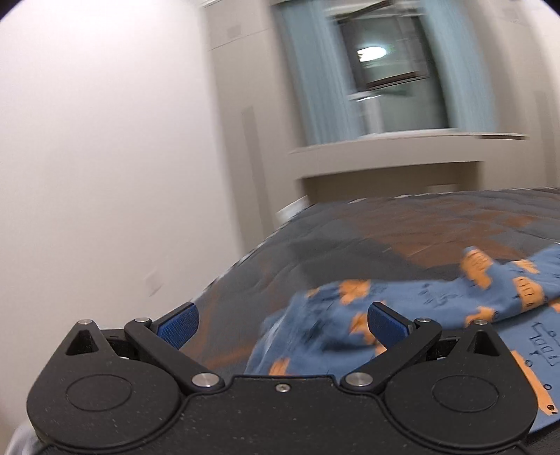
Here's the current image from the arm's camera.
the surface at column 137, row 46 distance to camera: 1075mm
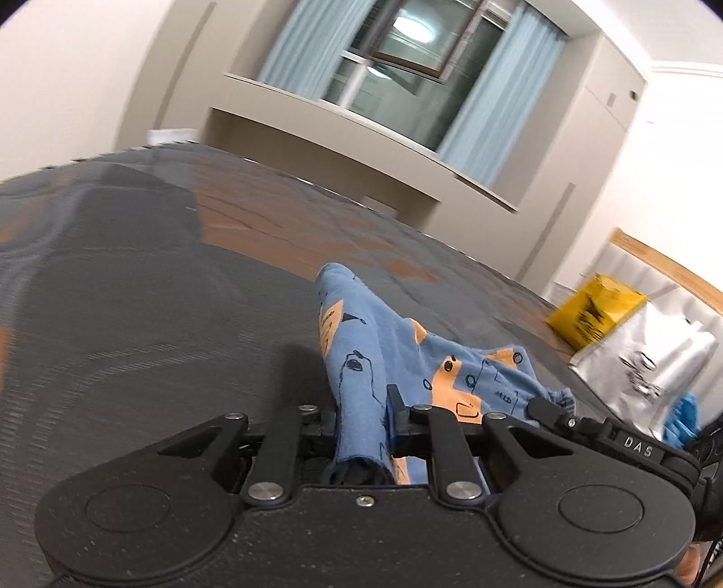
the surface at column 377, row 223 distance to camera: 1113mm
